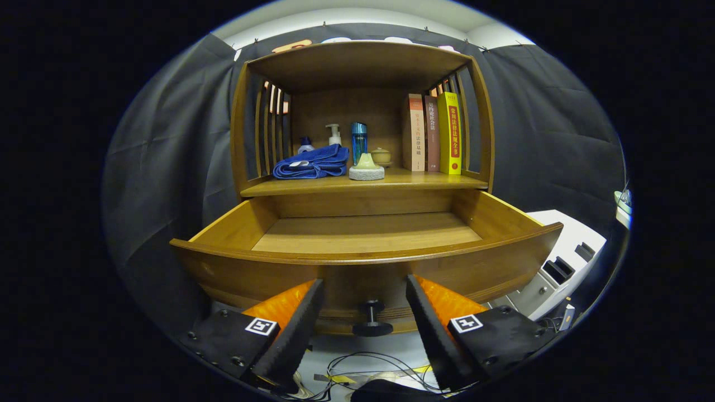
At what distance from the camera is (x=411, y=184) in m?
0.333

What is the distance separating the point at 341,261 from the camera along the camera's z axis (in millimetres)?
141

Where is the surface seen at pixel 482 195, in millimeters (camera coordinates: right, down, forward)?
(253, -32, 327)

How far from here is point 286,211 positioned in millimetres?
479

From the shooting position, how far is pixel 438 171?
0.503 meters

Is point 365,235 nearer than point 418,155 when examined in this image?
Yes

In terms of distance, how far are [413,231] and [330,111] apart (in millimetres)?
569

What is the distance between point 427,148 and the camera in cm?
49.1

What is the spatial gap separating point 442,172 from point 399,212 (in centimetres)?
19.1

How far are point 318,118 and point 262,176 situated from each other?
13.86 inches

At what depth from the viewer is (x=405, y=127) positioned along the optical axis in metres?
0.535

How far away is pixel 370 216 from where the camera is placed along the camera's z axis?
482 millimetres

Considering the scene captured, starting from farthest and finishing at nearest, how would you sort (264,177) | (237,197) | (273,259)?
(264,177) > (237,197) > (273,259)

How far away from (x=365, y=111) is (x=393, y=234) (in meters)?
0.522

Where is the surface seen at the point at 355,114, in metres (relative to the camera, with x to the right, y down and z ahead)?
(-0.029, -0.400, 0.598)

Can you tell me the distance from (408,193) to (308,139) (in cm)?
42.2

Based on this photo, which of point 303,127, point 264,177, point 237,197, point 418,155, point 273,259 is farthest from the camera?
point 303,127

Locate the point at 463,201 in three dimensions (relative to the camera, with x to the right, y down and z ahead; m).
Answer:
(0.253, -0.021, 0.415)

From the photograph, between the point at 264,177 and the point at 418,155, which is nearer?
the point at 264,177

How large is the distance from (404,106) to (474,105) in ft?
1.877

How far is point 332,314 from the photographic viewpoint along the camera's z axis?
0.166m

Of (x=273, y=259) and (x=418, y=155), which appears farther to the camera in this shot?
(x=418, y=155)

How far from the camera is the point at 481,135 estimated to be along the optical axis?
0.322 metres
